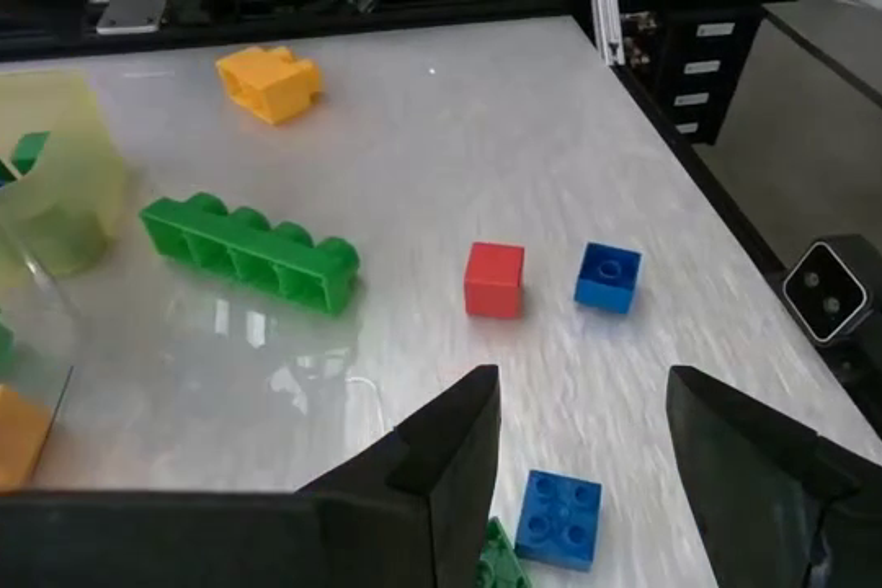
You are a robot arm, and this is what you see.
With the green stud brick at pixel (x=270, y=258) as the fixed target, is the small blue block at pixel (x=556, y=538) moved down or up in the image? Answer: Up.
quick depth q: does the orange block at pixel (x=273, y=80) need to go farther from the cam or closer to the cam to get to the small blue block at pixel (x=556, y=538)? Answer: Closer.
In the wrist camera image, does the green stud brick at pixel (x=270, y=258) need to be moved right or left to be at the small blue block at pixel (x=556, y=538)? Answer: Right.
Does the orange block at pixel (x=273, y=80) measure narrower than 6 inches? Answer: Yes.
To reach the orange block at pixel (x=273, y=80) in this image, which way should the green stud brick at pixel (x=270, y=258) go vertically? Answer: Up.
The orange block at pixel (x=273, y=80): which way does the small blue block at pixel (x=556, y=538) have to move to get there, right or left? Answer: Left.
